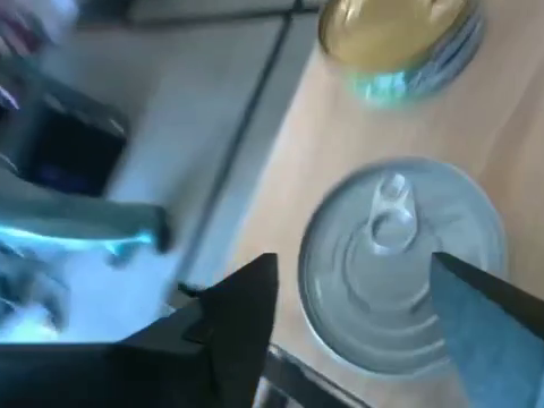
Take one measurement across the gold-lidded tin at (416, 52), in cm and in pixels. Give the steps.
Physical span ≈ 8.0 cm
Edges: (324, 52), (475, 52)
Apparent span = 475 - 324 = 151 px
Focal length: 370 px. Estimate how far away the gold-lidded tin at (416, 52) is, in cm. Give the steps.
Distance from the camera = focal length × physical span / apparent span = 370 × 8.0 / 151 = 19.6 cm
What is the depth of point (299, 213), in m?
0.220
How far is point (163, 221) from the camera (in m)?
2.025
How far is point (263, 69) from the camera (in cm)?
194.8
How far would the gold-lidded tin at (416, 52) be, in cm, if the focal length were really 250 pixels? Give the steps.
Distance from the camera = focal length × physical span / apparent span = 250 × 8.0 / 151 = 13.2 cm
